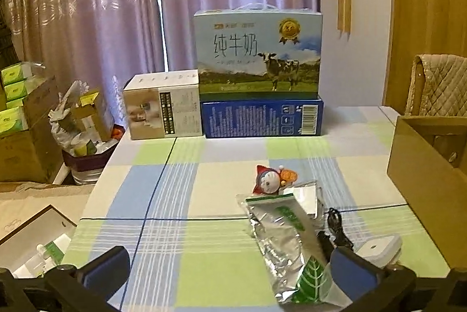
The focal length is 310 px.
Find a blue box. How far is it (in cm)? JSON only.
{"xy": [262, 117], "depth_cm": 70.6}
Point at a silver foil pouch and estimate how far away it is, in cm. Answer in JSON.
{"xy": [287, 239], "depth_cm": 39.3}
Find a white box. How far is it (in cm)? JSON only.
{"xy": [163, 107], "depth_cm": 70.1}
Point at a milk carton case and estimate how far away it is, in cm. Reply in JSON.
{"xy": [258, 53], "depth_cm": 62.8}
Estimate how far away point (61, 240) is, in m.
0.769
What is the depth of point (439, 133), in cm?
52.6
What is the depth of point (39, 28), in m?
1.453
